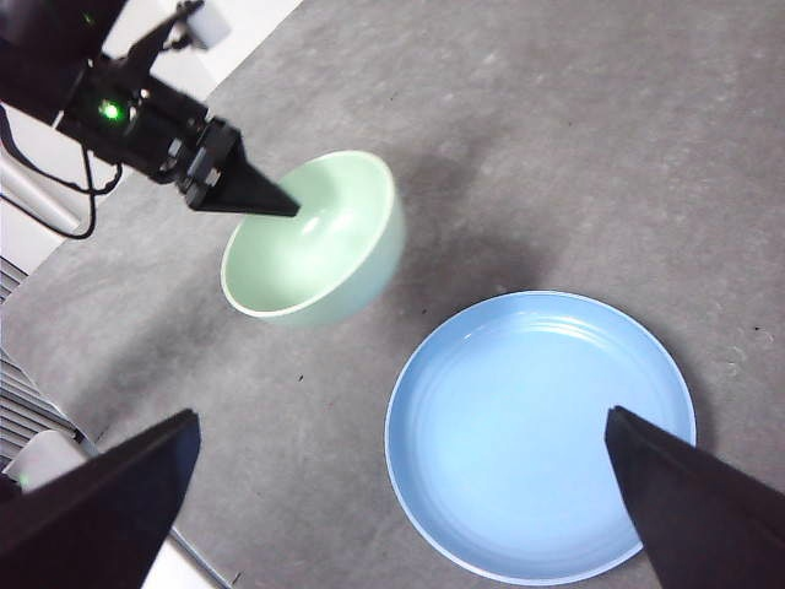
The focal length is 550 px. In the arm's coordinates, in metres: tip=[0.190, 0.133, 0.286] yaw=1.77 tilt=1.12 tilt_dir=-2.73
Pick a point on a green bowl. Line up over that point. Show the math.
Green bowl: pixel (309, 269)
Spot straight below the gripper: below the picture
Gap right in the picture ≈ -0.147 m
Gap up in the picture ≈ 0.236 m
Picture right, in the arm's axes = (cos(yaw), sin(yaw)) = (cos(1.77), sin(1.77)) = (-0.198, 0.980)
Picture up, in the arm's axes = (-sin(yaw), cos(yaw)) = (-0.980, -0.198)
Move = gap right × picture right + gap up × picture up = -0.147 × (-0.198, 0.980) + 0.236 × (-0.980, -0.198) = (-0.202, -0.191) m
Goal = tip + move = (0.190, 0.133) + (-0.202, -0.191) = (-0.012, -0.058) m
Distance to move = √((-0.202)² + (-0.191)²) = 0.278 m
Already lined up (within 0.02 m)? 0.278 ≥ 0.02, so no
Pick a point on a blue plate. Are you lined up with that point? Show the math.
Blue plate: pixel (503, 399)
Spot straight below the gripper: below the picture
Gap right in the picture ≈ -0.025 m
Gap up in the picture ≈ 0.141 m
Picture right, in the arm's axes = (cos(yaw), sin(yaw)) = (cos(1.77), sin(1.77)) = (-0.198, 0.980)
Picture up, in the arm's axes = (-sin(yaw), cos(yaw)) = (-0.980, -0.198)
Move = gap right × picture right + gap up × picture up = -0.025 × (-0.198, 0.980) + 0.141 × (-0.980, -0.198) = (-0.133, -0.052) m
Goal = tip + move = (0.190, 0.133) + (-0.133, -0.052) = (0.057, 0.081) m
Distance to move = √((-0.133)² + (-0.052)²) = 0.143 m
Lined up (within 0.02 m)? 0.143 ≥ 0.02, so no
